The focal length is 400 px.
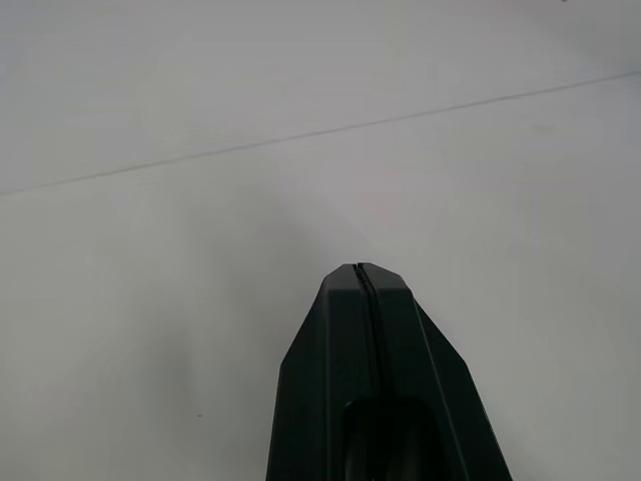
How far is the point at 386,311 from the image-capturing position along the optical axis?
69 millimetres

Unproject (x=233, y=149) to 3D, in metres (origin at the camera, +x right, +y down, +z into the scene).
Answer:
(-0.053, -0.056, 0.241)

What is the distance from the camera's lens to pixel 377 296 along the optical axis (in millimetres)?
72

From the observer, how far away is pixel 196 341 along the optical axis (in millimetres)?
150

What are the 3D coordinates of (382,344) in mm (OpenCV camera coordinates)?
(10, 16, 64)

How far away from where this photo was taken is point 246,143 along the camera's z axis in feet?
0.80

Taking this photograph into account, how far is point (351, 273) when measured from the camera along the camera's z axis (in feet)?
0.28

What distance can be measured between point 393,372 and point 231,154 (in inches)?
7.95

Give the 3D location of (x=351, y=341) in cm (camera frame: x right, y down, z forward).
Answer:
(0.5, 1.6, 6.4)

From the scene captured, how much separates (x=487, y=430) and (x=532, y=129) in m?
0.25

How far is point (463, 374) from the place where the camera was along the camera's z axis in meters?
0.06

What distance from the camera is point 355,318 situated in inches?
2.66

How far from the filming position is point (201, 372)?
0.14 meters

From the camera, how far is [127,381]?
0.462ft
